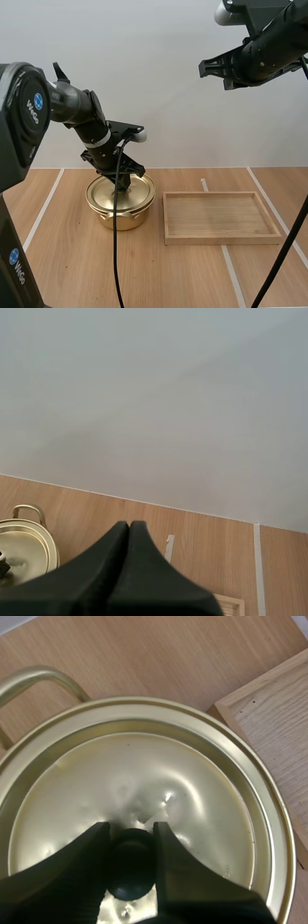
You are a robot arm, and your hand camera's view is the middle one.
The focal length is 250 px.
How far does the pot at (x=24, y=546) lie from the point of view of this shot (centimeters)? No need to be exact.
39 cm.
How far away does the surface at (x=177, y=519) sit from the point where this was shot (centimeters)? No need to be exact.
50 cm.
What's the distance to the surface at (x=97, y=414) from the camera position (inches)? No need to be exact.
14 in.
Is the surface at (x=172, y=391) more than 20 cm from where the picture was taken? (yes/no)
Yes.
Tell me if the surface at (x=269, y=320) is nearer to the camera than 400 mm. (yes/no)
Yes.
